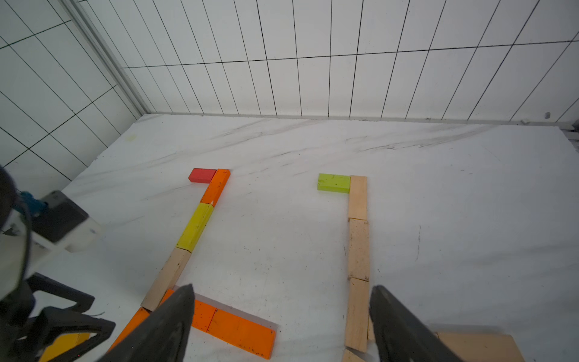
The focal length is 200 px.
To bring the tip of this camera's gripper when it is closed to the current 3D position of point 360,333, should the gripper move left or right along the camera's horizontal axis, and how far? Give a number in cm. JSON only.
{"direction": "right", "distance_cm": 9.6}

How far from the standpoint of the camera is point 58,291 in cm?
22.3

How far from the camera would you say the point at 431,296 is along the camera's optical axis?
0.268m

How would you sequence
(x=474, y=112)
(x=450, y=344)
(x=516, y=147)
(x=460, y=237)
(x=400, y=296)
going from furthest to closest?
(x=474, y=112) > (x=516, y=147) > (x=460, y=237) > (x=400, y=296) > (x=450, y=344)

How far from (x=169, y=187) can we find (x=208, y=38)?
35.0 cm

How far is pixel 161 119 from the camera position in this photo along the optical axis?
674 millimetres

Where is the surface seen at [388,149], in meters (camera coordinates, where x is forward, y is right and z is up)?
(0.437, 0.231, 0.062)

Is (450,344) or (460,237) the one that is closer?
(450,344)

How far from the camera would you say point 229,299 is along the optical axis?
0.305m

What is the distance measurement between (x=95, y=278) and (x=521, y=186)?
2.453ft

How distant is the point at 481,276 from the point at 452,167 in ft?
0.621

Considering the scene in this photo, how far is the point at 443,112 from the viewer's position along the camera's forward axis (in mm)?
464

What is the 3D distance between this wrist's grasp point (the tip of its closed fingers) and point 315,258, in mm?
242

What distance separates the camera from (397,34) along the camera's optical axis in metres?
0.388

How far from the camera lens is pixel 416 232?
0.321 metres

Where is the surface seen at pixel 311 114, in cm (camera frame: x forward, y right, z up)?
(56.6, 8.5, 17.1)

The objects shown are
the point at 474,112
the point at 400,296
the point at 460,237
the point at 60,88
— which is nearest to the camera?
the point at 400,296

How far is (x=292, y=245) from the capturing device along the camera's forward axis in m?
0.341

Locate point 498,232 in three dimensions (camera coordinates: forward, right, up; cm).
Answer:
(30.3, 32.5, -7.3)

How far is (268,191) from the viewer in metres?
0.420

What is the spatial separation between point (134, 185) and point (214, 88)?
1.063 feet

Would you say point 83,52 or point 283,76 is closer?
point 283,76

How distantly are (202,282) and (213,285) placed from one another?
2.1 centimetres

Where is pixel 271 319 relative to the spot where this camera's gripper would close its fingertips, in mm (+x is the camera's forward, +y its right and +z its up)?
(186, -13, -128)

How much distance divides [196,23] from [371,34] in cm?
39.6

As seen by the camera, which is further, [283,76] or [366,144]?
[283,76]

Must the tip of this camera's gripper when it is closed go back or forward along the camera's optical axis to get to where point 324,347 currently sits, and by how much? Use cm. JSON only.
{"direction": "forward", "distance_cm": 15.8}
